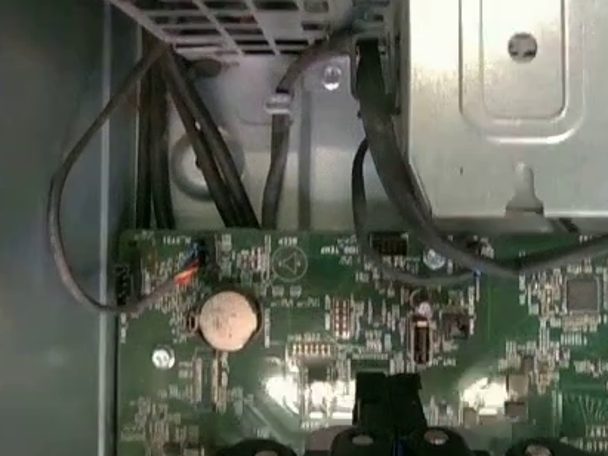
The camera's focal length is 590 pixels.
Prompt: Need the farther of the coin battery at (227, 320) and the metal drive cage at (521, 76) from the camera.
Response: The coin battery

Prompt: I need the actual distance from the metal drive cage at (521, 76) to the coin battery at (227, 320), not the on-screen one. Report lengths in centimetres.
Response: 12.8 centimeters

Prompt: Teleop here, how wide is the coin battery at (227, 320) so I can set the jaws in centimetres?
Response: 2.0 centimeters

